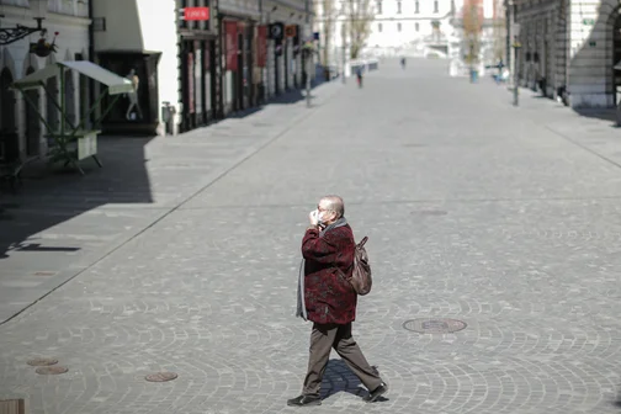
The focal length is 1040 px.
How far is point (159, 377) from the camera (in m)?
8.195
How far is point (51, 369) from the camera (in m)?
8.391
